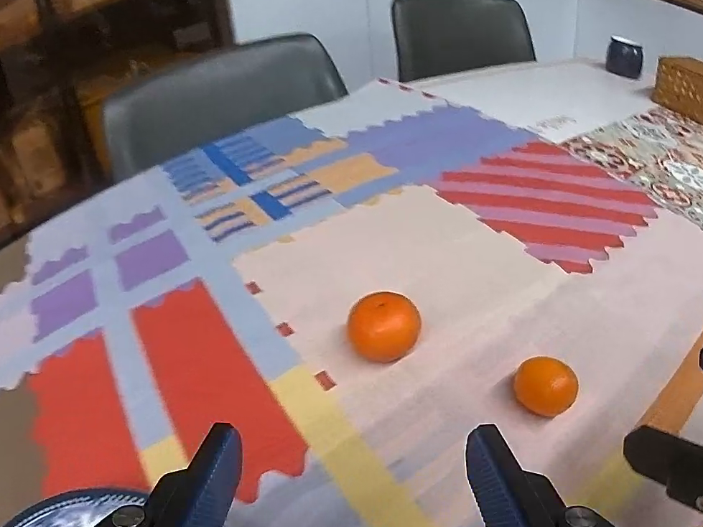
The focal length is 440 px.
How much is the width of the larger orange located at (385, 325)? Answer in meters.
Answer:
Close to 0.040 m.
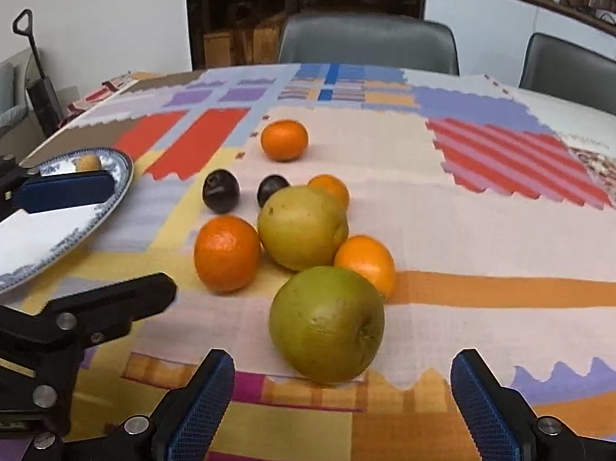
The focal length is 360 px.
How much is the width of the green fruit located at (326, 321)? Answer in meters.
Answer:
Close to 0.047 m.
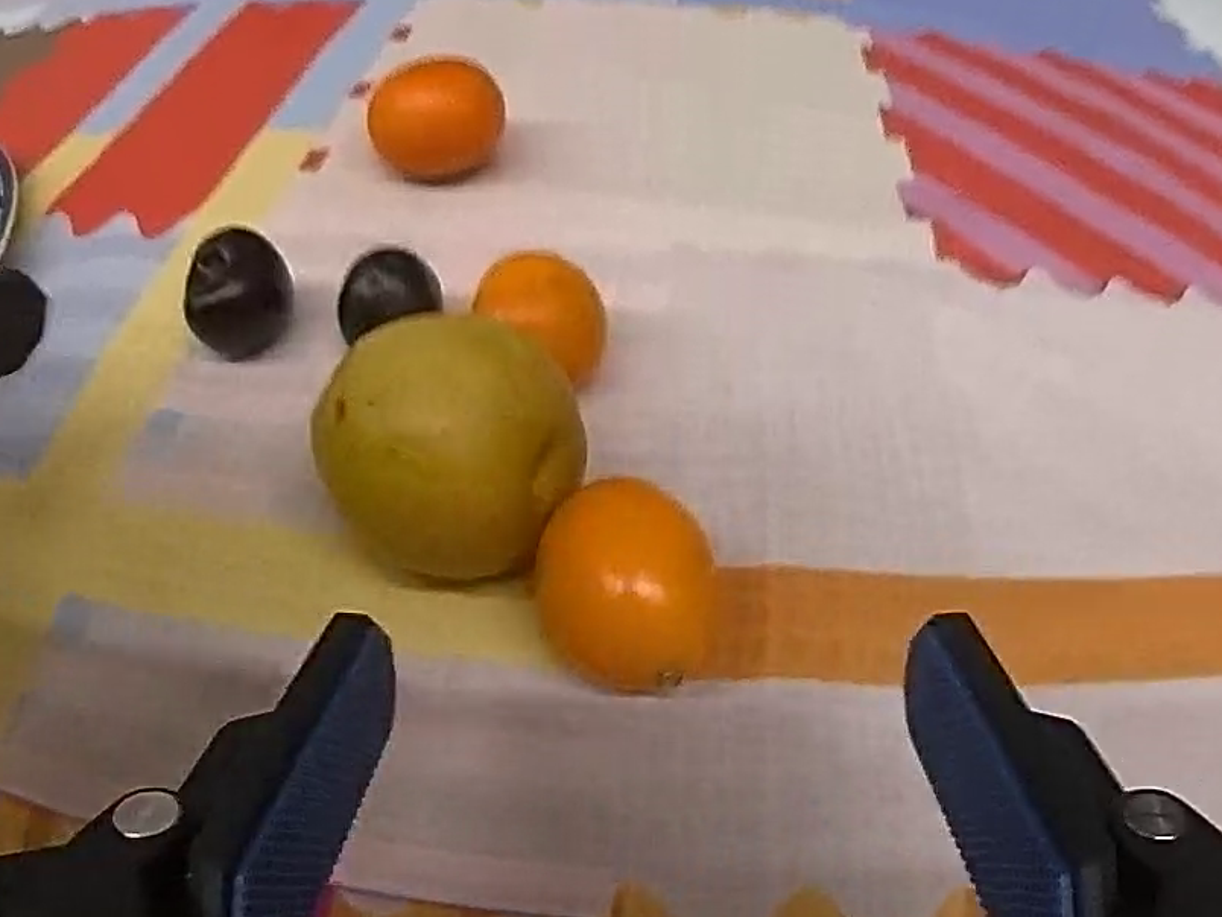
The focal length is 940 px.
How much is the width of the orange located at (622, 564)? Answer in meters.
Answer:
Close to 0.030 m.
